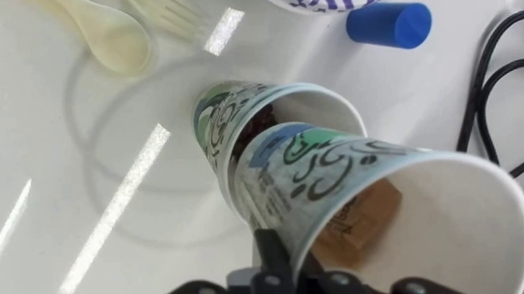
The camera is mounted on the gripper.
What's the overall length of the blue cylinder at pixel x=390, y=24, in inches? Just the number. 2.5
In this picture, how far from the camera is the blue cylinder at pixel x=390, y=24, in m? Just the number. 0.313
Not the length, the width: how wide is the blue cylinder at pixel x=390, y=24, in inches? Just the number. 1.2
